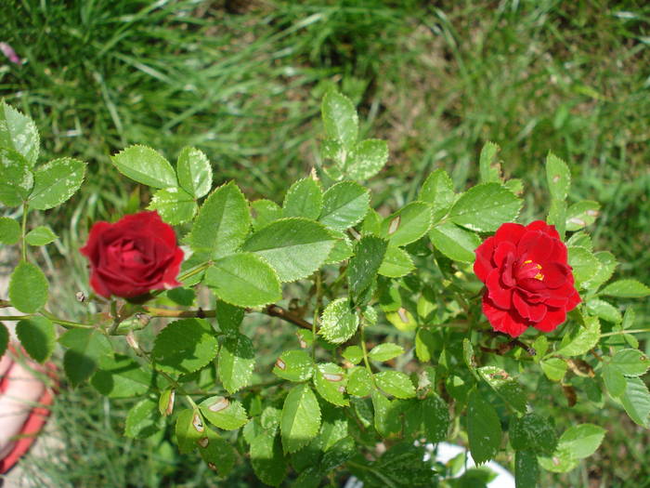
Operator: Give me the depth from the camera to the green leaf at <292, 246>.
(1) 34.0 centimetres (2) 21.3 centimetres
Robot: 1
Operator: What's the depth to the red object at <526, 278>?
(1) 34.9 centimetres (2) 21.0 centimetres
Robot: 1
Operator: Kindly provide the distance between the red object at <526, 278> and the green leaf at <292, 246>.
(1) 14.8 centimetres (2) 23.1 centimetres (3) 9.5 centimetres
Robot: 3
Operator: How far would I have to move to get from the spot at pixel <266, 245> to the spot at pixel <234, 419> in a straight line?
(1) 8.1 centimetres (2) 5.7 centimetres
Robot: 1
